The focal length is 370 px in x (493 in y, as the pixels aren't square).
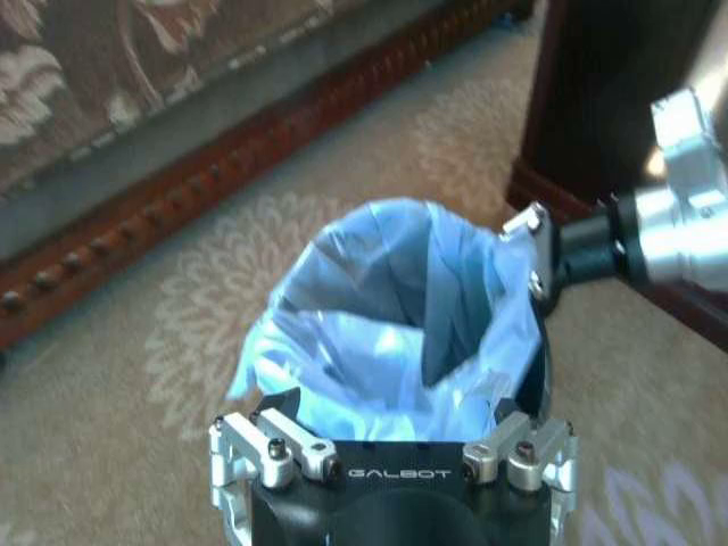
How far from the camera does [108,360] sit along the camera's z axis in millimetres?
616

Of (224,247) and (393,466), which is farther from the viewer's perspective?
(224,247)

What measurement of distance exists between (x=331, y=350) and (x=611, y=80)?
0.523 metres

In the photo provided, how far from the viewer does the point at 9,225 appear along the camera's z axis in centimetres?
50.1

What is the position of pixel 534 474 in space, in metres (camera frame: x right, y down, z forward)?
(0.052, 0.047, 0.117)

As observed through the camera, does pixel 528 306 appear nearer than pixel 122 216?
Yes

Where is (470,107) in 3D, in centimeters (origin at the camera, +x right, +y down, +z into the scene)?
(26.0, -32.7, 95.5)

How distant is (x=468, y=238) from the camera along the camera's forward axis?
0.340 meters

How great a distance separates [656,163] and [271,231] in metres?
0.666

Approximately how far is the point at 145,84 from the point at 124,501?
414 mm

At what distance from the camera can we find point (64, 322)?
0.670 metres

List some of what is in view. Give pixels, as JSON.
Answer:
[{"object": "bag", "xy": [387, 329]}]

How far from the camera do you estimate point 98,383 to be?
592mm

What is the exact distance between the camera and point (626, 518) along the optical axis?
0.441 m

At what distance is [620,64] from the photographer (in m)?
0.526

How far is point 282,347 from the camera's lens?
29.5 centimetres

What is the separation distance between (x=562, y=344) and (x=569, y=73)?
31.9cm

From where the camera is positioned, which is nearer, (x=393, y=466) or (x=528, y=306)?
(x=393, y=466)
